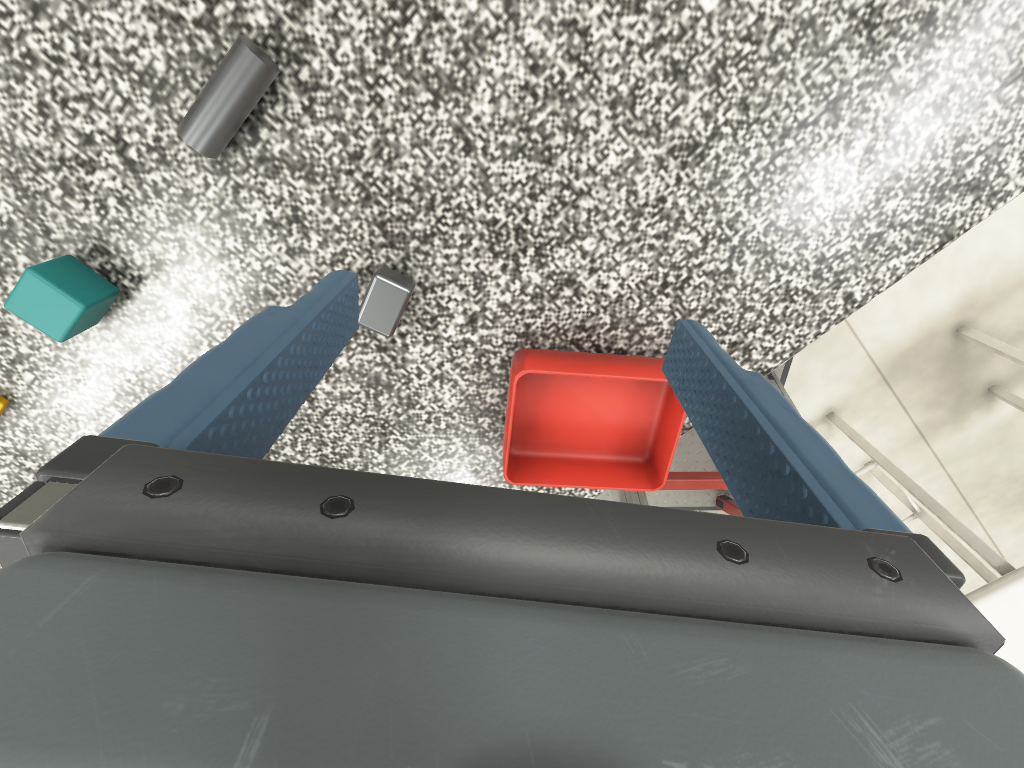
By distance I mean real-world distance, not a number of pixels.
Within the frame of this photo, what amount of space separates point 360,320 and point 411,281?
4.7cm

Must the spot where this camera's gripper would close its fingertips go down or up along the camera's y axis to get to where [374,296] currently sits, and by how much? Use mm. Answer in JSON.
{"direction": "up", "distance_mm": 38}

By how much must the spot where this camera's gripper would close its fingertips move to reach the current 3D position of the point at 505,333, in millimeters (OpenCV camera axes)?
(-7, -16, 200)

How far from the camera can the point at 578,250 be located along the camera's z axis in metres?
0.38

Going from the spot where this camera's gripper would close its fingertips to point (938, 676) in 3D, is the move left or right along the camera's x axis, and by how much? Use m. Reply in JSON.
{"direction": "right", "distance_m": 0.049}

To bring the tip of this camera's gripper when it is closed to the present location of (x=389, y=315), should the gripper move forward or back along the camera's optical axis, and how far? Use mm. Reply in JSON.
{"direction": "forward", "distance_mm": 161}

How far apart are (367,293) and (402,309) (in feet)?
0.09

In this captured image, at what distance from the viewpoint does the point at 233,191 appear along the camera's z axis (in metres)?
0.35

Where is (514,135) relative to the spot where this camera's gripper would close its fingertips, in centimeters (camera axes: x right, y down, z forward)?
(0.0, -14.3, 13.2)

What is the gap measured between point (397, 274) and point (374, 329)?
44 millimetres

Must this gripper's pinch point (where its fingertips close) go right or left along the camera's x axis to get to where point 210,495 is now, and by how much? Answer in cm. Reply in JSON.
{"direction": "left", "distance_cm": 4.4}

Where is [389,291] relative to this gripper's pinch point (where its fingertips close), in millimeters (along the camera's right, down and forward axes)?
(-90, -41, 153)

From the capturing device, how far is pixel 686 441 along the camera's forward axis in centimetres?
128.8

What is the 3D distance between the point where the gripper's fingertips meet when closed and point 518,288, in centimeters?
18.9

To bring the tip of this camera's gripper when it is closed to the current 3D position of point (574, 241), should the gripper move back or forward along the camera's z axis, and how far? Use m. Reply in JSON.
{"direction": "forward", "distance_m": 0.167}

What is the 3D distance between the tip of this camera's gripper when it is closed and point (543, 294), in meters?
0.19

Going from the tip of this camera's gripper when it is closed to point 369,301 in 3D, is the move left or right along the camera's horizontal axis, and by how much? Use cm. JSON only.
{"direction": "left", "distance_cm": 10.5}

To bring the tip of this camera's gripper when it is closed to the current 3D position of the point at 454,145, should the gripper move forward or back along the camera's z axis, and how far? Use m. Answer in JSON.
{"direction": "forward", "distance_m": 0.133}

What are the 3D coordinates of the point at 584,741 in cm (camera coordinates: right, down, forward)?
(0.7, 3.4, 4.8)

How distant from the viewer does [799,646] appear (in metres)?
0.06
